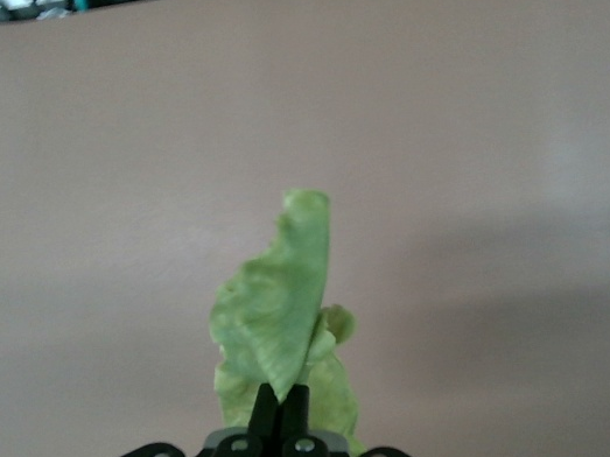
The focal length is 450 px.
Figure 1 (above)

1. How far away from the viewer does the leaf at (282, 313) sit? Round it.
15 cm
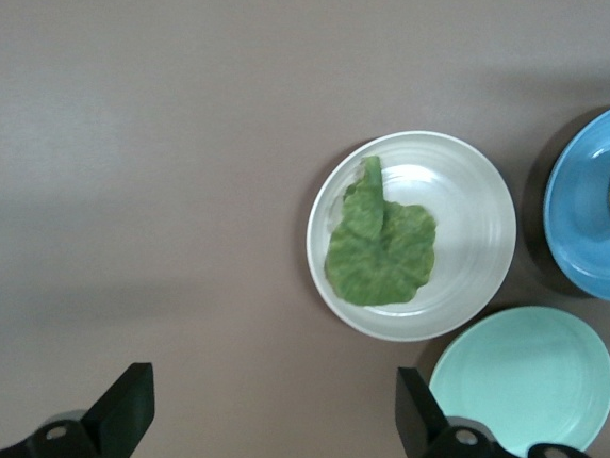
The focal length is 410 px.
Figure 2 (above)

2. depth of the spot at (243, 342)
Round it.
41 cm
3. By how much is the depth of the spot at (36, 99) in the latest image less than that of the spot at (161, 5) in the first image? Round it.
8 cm
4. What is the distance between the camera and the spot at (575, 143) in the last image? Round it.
38 cm
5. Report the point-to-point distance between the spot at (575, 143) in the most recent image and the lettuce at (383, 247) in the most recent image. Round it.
20 cm
